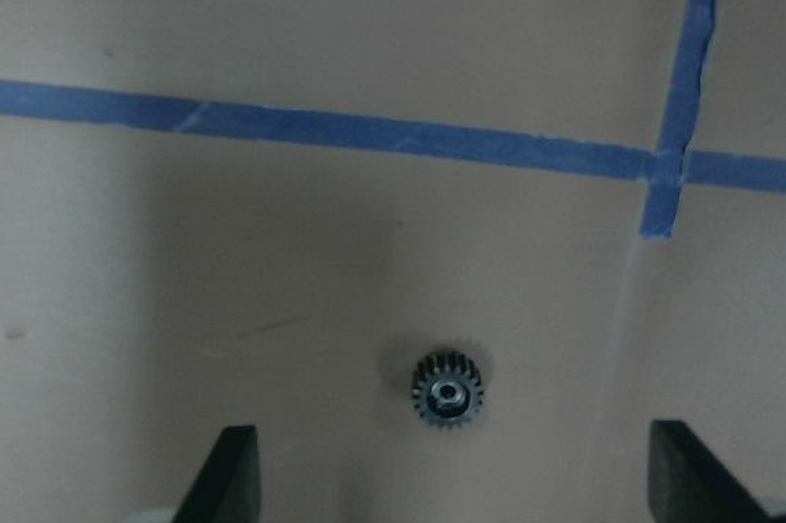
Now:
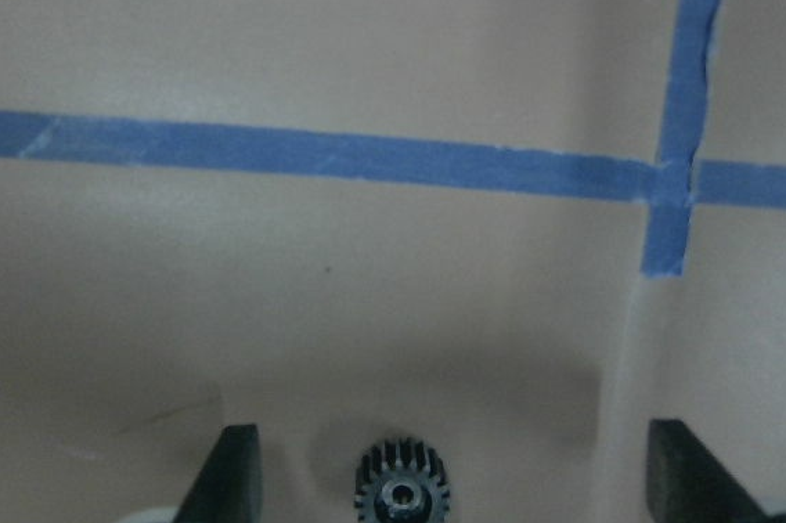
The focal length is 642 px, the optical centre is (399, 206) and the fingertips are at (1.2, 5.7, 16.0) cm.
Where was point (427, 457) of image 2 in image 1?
[467, 365]
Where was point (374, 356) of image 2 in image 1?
[431, 289]
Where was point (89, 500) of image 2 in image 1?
[213, 388]
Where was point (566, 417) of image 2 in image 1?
[575, 340]
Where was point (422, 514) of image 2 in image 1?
[462, 406]
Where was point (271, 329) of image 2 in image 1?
[355, 266]
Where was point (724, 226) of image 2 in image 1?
[706, 201]
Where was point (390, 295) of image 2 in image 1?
[446, 244]
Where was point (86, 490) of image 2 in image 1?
[212, 381]
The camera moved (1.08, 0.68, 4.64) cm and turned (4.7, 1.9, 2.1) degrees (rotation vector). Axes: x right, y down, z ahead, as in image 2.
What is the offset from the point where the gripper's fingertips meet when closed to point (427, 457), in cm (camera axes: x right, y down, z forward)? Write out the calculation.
Same point in image 1: (467, 365)
Lens distortion: small
Corrected for the turn = (467, 365) rotated by (-4.7, -1.9, -2.1) degrees = (454, 419)
Disparity in y = 419 - 457 = -38 px
Pixels from centre = 419 - 206 = 213 px
Depth = (focal length * move down - pixels from centre * move ahead) / disparity = (642 * 0.68 - 213 * 4.64) / (-38) = (436.56 - 988.32) / (-38) = -551.76 / (-38) = 14.5 cm
Right of the camera = (x - centre x) * depth / focal length = (427 - 399) * 14.5 / 642 = 0.6 cm
Down from the camera = (y - centre y) * depth / focal length = (457 - 206) * 14.5 / 642 = 5.7 cm
Offset = (right, down, depth) - fingertips = (0.6, 5.7, 14.5) - (1.2, 5.7, 16.0) = (-0.6, 0.0, -1.5) cm
If I closed now, would that point be between the fingertips? yes
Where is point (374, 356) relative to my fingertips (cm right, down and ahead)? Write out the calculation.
Same point in image 1: (431, 289)
Lens distortion: small
Corrected for the turn = (431, 289) rotated by (-4.7, -1.9, -2.1) degrees = (414, 342)
Disparity in x = 414 - 374 = 40 px
Pixels from centre = 414 - 399 = 15 px
Depth = (focal length * move right - pixels from centre * move ahead) / disparity = (642 * 1.08 - 15 * 4.64) / 40 = (693.36 - 69.6) / 40 = 623.76 / 40 = 15.6 cm
Right of the camera = (x - centre x) * depth / focal length = (374 - 399) * 15.6 / 642 = -0.6 cm
Down from the camera = (y - centre y) * depth / focal length = (356 - 206) * 15.6 / 642 = 3.6 cm
Offset = (right, down, depth) - fingertips = (-0.6, 3.6, 15.6) - (1.2, 5.7, 16.0) = (-1.8, -2.1, -0.4) cm
If I closed now, would that point be between the fingertips? no
